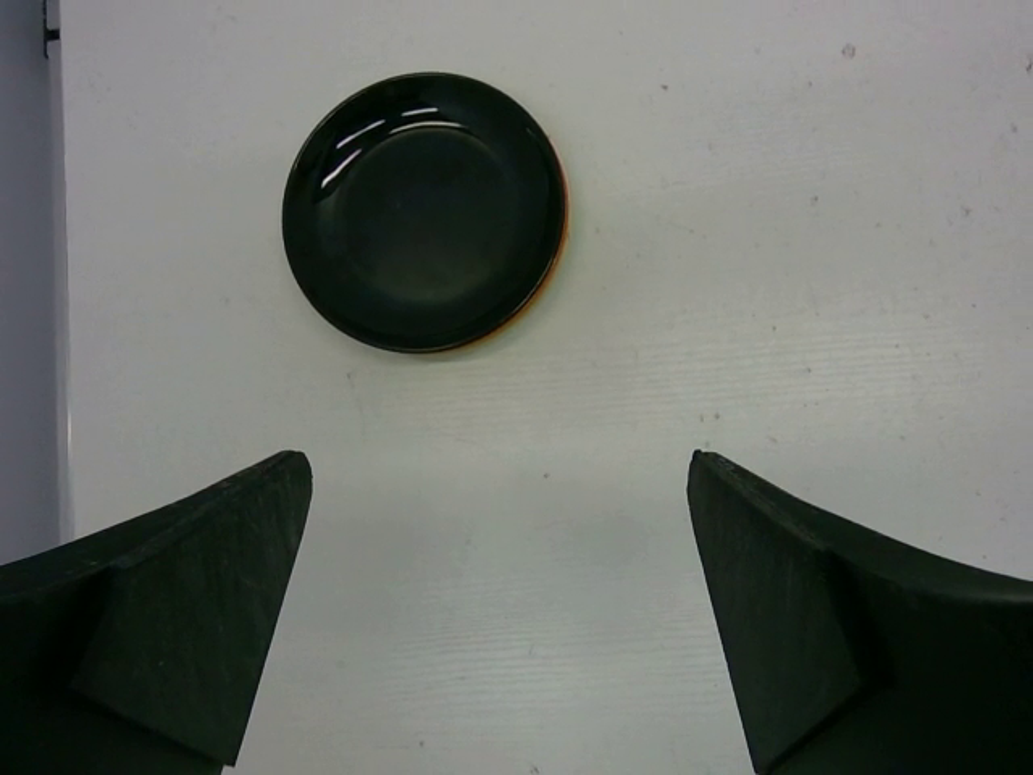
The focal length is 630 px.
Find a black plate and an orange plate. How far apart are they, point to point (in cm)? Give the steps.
Black plate: pixel (423, 210), depth ≈ 33.7 cm
Orange plate: pixel (556, 238), depth ≈ 31.7 cm
Offset in the image plane ≈ 7.2 cm
Depth offset = 33.7 - 31.7 = 2.0 cm
Distance = √(offset in the image plane² + depth offset²) = √(7.2² + 2.0²) = 7.5 cm
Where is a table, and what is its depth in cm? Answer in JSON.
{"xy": [807, 242], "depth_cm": 32.5}
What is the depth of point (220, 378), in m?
0.363
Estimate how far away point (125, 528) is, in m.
0.096
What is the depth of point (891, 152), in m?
0.322
